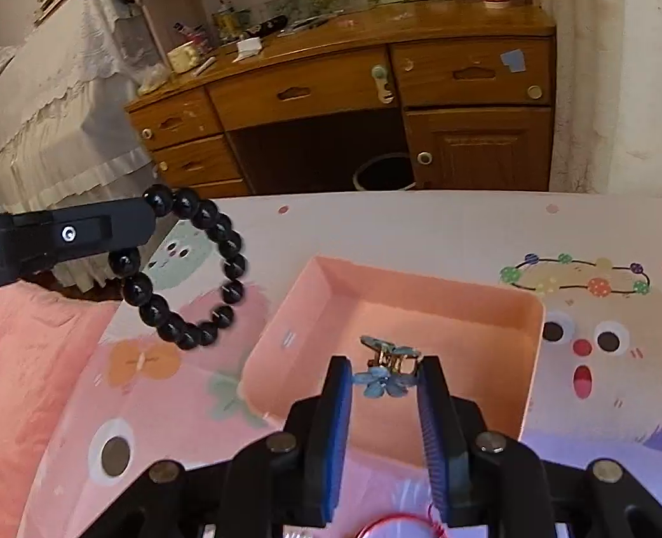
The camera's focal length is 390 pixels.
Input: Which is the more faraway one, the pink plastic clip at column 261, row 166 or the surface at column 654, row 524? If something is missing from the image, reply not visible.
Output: not visible
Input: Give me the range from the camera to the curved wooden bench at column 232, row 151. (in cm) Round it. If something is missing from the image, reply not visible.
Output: not visible
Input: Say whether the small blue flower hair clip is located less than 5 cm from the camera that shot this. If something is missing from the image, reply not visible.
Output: No.
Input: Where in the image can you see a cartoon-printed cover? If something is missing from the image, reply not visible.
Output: column 636, row 337
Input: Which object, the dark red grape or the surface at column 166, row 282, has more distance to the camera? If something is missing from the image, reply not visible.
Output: not visible
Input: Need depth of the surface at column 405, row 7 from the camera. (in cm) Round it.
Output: 89 cm.
